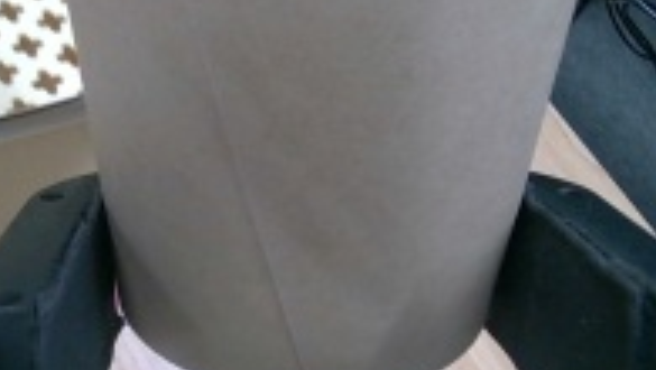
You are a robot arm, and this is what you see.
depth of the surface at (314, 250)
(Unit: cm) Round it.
8 cm
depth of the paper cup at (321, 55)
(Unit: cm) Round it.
6 cm
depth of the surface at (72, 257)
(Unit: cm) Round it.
8 cm
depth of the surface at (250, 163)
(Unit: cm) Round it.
7 cm
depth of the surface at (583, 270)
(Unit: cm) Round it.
8 cm
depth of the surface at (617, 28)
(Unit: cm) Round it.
171 cm
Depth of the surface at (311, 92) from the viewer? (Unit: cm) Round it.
7 cm
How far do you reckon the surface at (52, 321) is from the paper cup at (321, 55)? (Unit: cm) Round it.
4 cm
